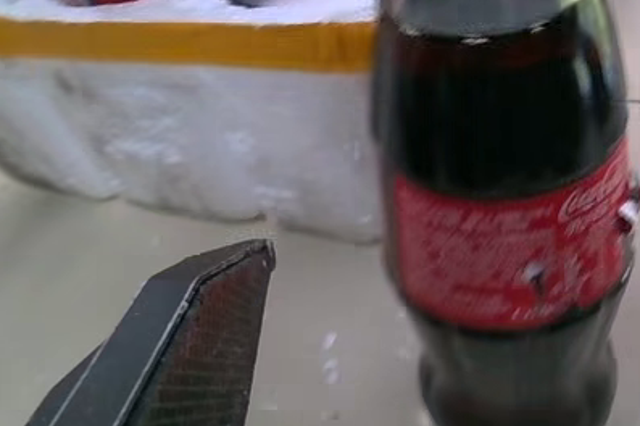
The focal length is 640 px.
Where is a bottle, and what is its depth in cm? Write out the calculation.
Pixel: (515, 204)
Opposite edges: (383, 163), (625, 141)
Apparent size = √((625 − 383)² + (163 − 141)²) = 243 px
Physical size ≈ 4.3 cm
Distance from the camera = focal length × physical size / apparent size = 640 × 4.3 / 243 = 11.3 cm
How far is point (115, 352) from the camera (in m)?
0.07
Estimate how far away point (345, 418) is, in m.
0.20
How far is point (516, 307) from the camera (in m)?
0.12
